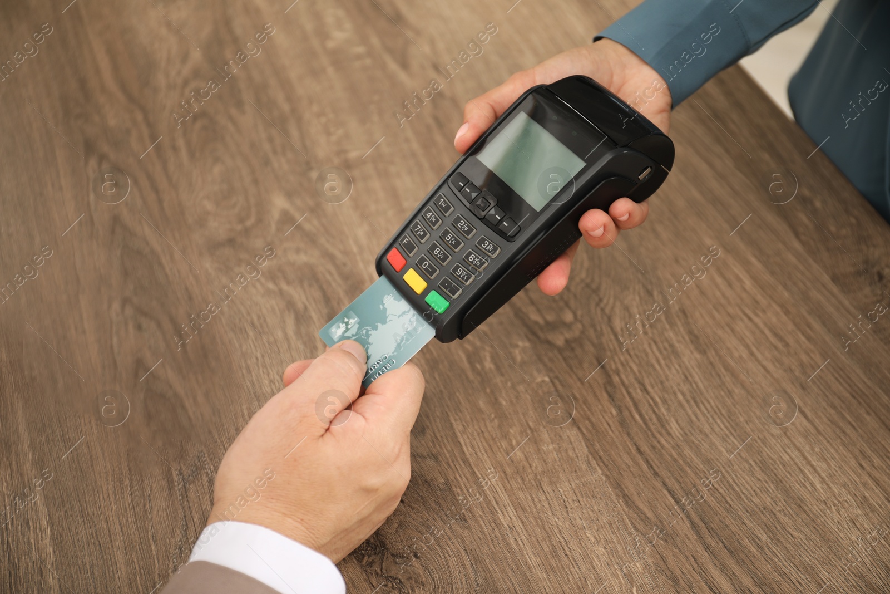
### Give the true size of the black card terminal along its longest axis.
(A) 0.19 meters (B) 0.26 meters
A

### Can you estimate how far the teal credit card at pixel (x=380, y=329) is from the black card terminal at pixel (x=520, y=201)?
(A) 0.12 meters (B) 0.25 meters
A

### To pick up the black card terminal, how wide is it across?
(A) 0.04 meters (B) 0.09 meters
B

